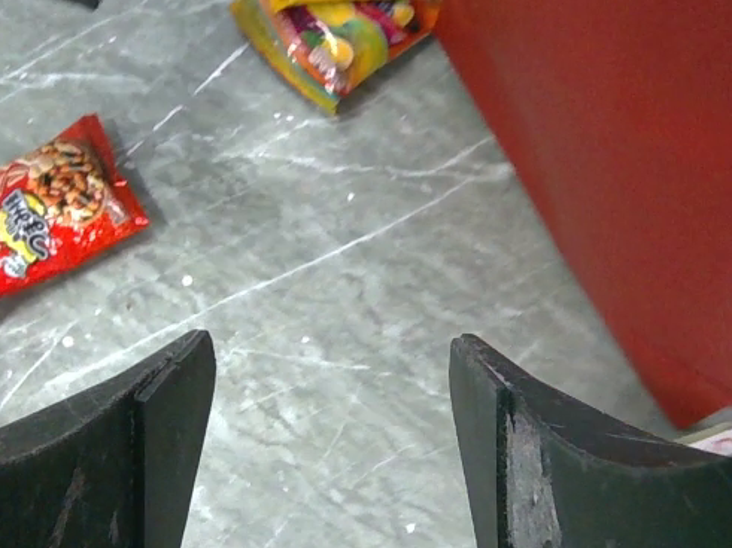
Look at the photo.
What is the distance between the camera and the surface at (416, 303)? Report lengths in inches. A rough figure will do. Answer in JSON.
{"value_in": 15}
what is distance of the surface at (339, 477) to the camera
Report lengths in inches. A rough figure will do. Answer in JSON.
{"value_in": 14}
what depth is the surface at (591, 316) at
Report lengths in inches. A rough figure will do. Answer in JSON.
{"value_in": 15}
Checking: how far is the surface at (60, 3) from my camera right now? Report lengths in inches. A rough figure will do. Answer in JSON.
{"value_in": 20}
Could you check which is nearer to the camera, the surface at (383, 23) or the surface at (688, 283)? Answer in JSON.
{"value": "surface at (688, 283)"}
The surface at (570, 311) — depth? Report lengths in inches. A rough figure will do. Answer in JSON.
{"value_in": 15}
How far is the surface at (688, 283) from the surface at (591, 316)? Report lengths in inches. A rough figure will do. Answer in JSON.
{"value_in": 4}
